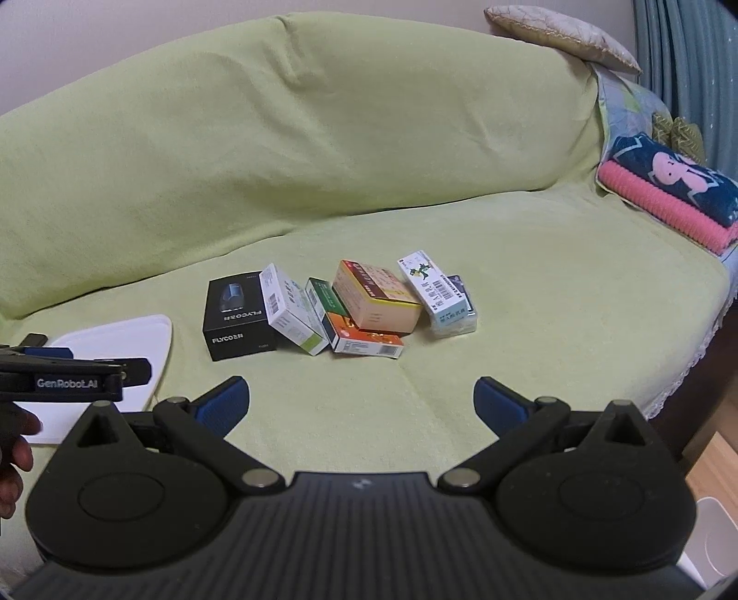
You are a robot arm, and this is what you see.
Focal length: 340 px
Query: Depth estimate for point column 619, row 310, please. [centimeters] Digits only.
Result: 40
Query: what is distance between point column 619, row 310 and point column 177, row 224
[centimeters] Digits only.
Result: 75
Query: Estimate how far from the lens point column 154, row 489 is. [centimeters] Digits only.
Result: 4
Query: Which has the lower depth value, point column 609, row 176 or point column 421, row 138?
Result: point column 421, row 138
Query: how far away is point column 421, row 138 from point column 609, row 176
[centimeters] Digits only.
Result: 68
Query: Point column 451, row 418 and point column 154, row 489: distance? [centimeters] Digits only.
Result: 30
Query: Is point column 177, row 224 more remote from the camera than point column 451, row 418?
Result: yes
